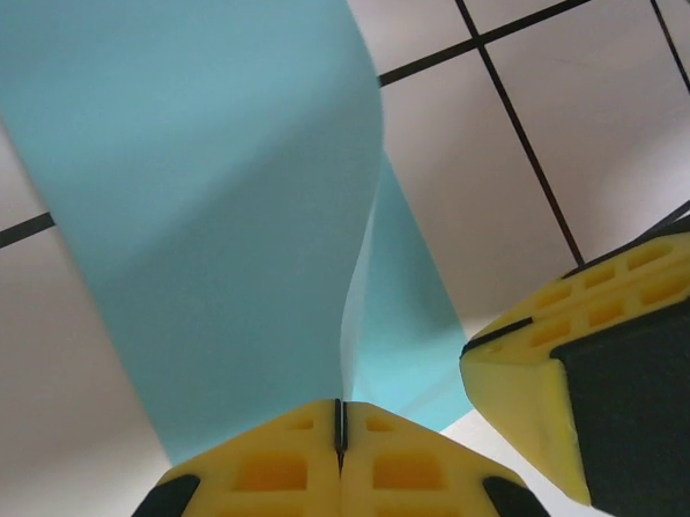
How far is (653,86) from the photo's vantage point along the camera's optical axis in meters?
0.201

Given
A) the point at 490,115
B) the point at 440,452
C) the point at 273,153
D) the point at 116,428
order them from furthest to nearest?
the point at 490,115, the point at 273,153, the point at 116,428, the point at 440,452

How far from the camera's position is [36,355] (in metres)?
0.114

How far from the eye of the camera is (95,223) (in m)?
0.121

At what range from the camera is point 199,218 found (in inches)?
5.14

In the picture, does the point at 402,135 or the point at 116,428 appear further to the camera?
the point at 402,135

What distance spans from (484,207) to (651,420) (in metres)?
0.094

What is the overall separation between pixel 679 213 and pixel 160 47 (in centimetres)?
21.5

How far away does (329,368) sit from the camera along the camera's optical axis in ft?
0.461

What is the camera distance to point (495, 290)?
0.538ft

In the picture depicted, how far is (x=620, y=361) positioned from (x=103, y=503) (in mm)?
127

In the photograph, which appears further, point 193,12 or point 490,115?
point 490,115

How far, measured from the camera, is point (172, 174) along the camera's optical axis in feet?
0.422

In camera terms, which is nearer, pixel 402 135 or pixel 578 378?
pixel 578 378

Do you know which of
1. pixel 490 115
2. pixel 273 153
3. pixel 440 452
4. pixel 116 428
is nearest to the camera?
pixel 440 452

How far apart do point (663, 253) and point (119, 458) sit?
146 mm

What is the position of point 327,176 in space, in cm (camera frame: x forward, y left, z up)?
(14.5, 0.6, 2.6)

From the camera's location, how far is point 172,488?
0.195 feet

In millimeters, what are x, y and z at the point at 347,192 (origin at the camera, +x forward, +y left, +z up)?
(147, -1, 21)

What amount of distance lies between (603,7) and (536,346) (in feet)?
0.542

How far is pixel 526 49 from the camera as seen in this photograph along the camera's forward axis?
0.582ft

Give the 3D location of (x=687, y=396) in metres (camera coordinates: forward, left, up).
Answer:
(0.081, -0.060, -0.024)

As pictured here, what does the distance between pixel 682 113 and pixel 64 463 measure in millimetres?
268
